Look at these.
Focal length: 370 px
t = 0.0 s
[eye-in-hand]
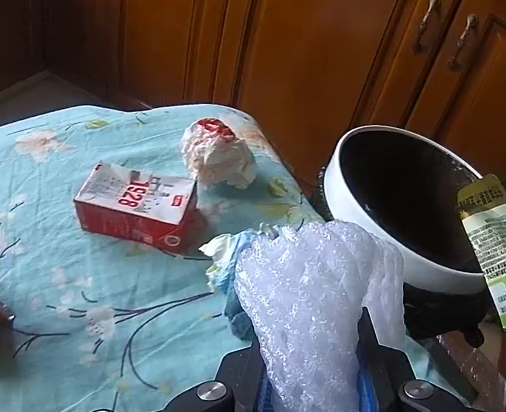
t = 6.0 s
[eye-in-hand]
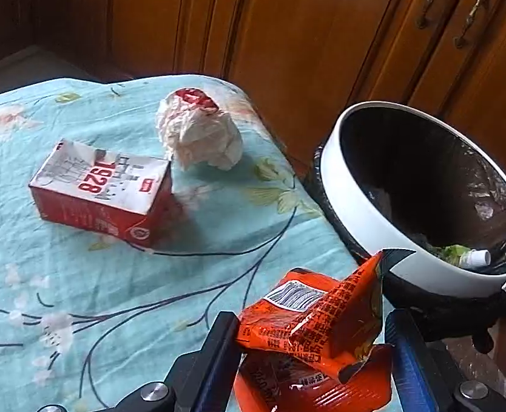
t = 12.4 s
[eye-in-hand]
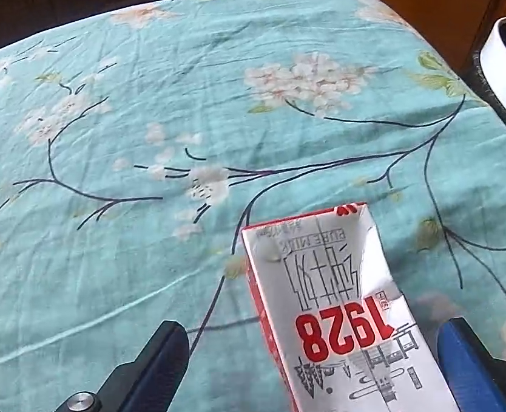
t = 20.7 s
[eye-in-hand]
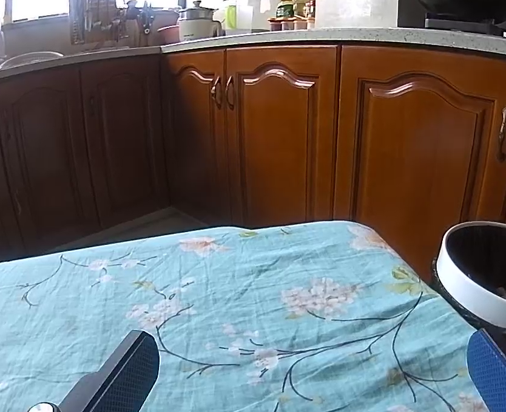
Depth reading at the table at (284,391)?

about 25.7 cm

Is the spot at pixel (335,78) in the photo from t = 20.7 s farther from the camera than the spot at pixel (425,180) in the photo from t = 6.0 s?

yes

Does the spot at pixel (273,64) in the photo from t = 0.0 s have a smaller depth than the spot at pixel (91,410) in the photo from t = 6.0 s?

no

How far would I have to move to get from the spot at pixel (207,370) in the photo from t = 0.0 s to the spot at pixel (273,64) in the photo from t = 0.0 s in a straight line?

about 69.7 cm

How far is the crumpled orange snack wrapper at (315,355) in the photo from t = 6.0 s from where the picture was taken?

about 8.7 cm

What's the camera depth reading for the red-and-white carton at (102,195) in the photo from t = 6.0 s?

about 22.4 cm

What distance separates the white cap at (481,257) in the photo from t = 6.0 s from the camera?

about 31.0 cm

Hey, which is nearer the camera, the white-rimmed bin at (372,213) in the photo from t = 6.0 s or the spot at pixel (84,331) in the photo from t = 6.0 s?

the spot at pixel (84,331) in the photo from t = 6.0 s

